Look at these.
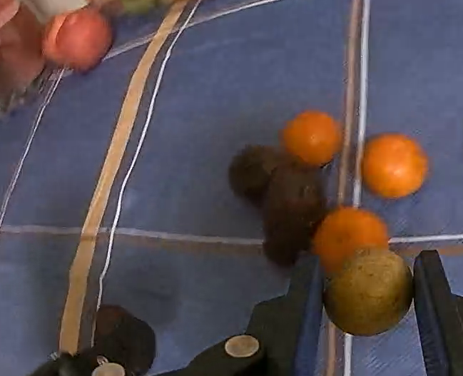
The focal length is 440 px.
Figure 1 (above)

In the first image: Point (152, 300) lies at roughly 12 in from the camera.
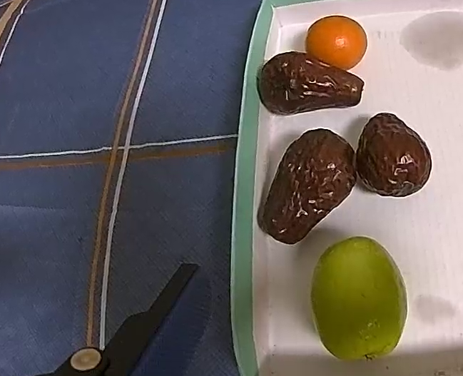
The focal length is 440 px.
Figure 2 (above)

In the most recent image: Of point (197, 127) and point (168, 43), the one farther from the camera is point (168, 43).
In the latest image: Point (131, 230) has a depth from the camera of 10 in.
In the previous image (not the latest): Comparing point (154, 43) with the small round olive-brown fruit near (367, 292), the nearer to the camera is the small round olive-brown fruit near (367, 292).
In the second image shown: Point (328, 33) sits 9 in from the camera.
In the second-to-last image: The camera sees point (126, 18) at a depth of 21 in.
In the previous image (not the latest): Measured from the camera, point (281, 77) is 13 in away.
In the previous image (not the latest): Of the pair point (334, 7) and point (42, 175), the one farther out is point (42, 175).
